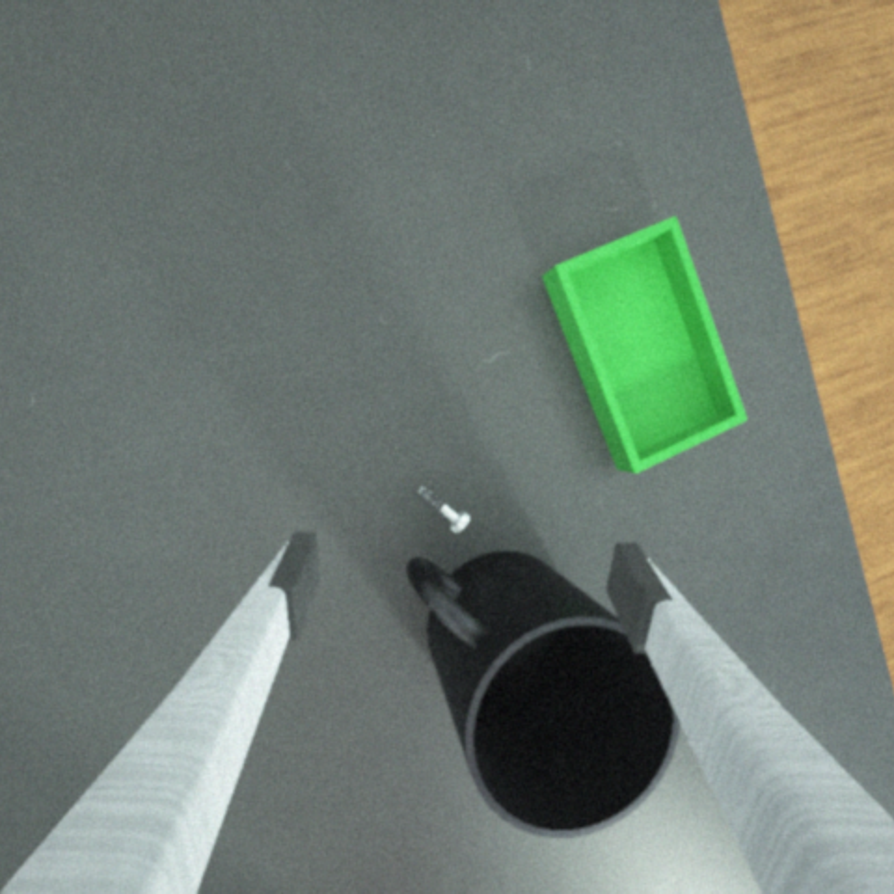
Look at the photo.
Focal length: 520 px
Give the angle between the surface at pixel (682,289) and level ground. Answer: 87 deg.
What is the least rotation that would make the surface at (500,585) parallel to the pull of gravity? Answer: 0 deg.
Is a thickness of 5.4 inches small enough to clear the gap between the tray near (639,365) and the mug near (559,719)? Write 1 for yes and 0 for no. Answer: 0
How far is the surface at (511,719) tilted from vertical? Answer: 0 deg.
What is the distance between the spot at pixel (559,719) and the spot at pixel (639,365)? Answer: 7.9 inches.
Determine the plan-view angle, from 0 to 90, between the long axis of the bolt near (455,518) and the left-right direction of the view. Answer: 42 deg.
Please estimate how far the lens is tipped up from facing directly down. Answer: 11 deg.
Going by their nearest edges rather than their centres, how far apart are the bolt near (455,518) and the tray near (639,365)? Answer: 3.7 inches.
